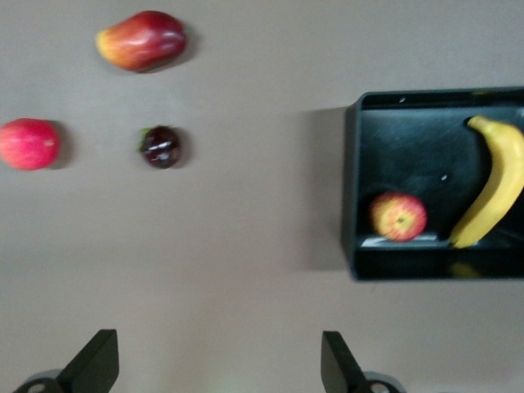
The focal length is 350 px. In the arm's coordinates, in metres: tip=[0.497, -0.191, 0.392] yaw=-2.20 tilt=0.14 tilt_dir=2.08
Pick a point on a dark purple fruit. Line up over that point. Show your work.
Dark purple fruit: pixel (160, 147)
Going straight down, the gripper lands at: (249, 203)
Gap right in the image: about -0.122 m
Gap up in the image: about 0.089 m
Image right, in the arm's axes = (cos(yaw), sin(yaw)) = (cos(-2.20), sin(-2.20)) = (-0.589, -0.808)
Image up, in the arm's axes = (-sin(yaw), cos(yaw)) = (0.808, -0.589)
Move = gap right * image right + gap up * image up = -0.122 * (-0.589, -0.808) + 0.089 * (0.808, -0.589) = (0.144, 0.046) m
Target = tip + move = (0.497, -0.191) + (0.144, 0.046) = (0.641, -0.145) m
Distance to move = sqrt(0.144^2 + 0.046^2) = 0.151 m
Lined up already (within 0.02 m)? 0.151 >= 0.02, so no
